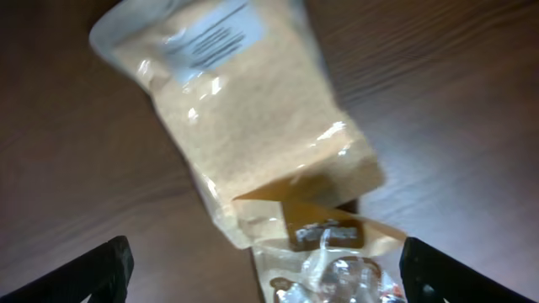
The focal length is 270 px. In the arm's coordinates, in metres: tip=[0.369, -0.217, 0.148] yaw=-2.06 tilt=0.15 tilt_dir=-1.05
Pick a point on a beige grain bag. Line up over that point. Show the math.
Beige grain bag: pixel (252, 109)
Where the gripper would land: (254, 145)
Error right in the image ≈ -0.001 m
Error up in the image ≈ 0.028 m
Image right, in the arm's axes = (cos(yaw), sin(yaw)) = (cos(-2.06), sin(-2.06)) = (-0.470, -0.883)
Image up, in the arm's axes = (-sin(yaw), cos(yaw)) = (0.883, -0.470)
Move = error right * image right + error up * image up = -0.001 * (-0.470, -0.883) + 0.028 * (0.883, -0.470) = (0.025, -0.012) m
New position = tip + move = (0.369, -0.217) + (0.025, -0.012) = (0.394, -0.229) m
Length of the move = sqrt(0.025^2 + (-0.012)^2) = 0.028 m
Lined up before the move (within 0.02 m)? 0.028 >= 0.02, so no
